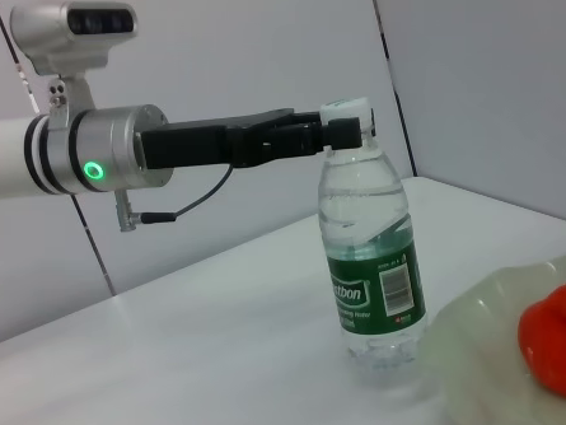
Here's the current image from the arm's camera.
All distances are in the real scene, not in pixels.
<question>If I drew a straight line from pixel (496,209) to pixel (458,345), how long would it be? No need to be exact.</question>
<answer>Best guess: 0.35 m.</answer>
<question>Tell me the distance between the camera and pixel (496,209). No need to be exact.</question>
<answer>The camera is 0.81 m from pixel (496,209).</answer>
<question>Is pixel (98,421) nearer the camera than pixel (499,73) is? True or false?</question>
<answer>true</answer>
